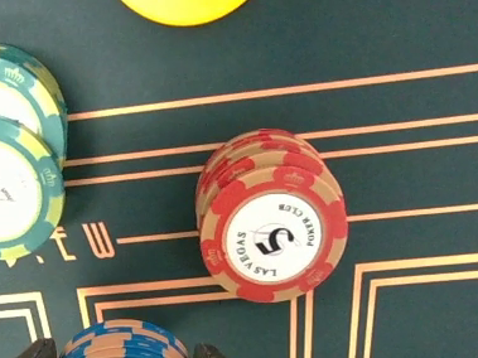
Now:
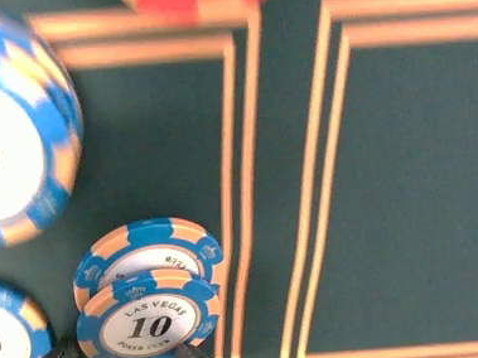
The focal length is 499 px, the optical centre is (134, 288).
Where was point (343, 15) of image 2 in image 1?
[371, 271]
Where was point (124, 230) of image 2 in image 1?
out of view
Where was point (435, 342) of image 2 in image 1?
out of view
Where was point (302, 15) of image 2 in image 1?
[343, 271]
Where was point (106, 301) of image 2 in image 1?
out of view
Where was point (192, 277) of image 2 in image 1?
out of view
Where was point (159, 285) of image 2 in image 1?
out of view
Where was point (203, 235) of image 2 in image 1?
out of view
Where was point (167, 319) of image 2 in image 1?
out of view
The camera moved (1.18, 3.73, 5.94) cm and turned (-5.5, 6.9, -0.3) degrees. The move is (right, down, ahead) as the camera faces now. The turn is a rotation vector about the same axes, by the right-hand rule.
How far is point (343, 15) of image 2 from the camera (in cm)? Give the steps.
Match in image 1: (371, 271)
Lens distortion: small
Without the rotation = (371, 271) rotated by (5.5, -6.9, 0.3) degrees = (303, 226)
Parallax in y = 226 - 15 = 211 px
Pixels from centre = 226 - 288 = -62 px
Depth = (focal length * move down - pixels from centre * move ahead) / parallax = (499 * 3.73 - (-62) * 5.94) / 211 = (1861.27 - (-368.28)) / 211 = 2229.55 / 211 = 10.6 cm
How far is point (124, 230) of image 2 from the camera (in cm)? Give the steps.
Match in image 1: out of view, so can't triangulate
Estimated depth ~ 12.6 cm
